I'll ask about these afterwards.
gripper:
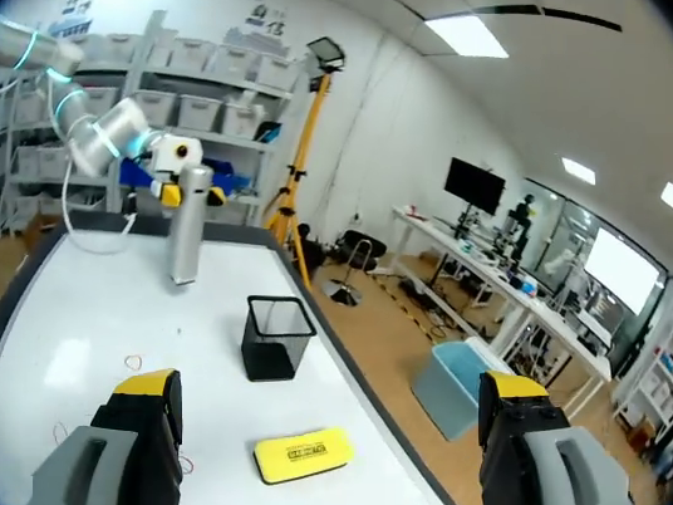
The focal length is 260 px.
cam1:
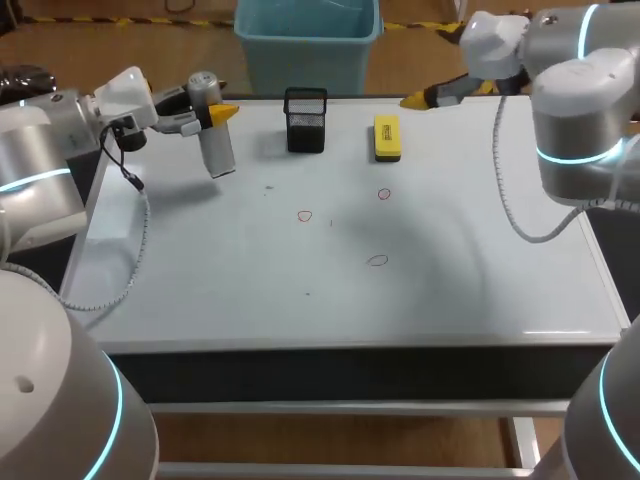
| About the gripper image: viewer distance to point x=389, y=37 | 2.13 m. |
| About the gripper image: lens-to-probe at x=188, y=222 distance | 0.35 m. |
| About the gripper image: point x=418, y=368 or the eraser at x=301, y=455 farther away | Point x=418, y=368. |
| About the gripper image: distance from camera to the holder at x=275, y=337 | 0.29 m. |
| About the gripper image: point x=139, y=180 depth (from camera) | 1.40 m. |
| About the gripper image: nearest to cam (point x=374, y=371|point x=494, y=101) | Point x=374, y=371. |
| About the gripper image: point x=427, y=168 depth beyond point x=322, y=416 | 2.90 m. |
